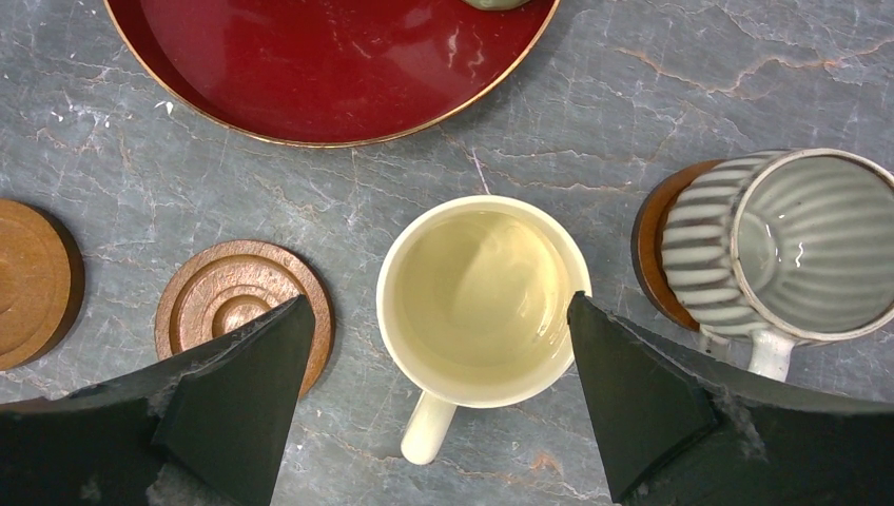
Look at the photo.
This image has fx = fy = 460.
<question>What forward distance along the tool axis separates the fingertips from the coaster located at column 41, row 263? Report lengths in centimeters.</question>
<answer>9.3 cm</answer>
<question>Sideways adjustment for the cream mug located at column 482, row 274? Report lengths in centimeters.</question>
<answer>right: 2.4 cm</answer>
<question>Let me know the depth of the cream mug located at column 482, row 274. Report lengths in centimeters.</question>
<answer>27.2 cm</answer>
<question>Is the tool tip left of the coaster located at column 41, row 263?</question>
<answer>no</answer>
